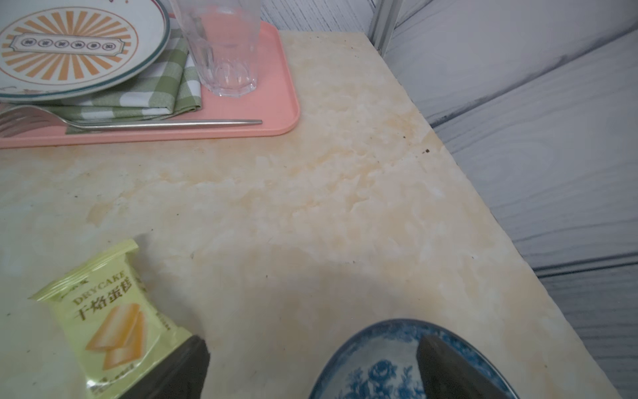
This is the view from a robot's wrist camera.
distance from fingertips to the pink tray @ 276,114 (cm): 21.4
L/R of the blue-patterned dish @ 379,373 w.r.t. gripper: right
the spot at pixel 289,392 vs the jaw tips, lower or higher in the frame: lower
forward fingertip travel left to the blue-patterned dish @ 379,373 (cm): 2.0
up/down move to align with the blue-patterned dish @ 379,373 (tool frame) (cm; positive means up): -6.0
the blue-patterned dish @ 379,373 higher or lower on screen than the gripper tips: lower
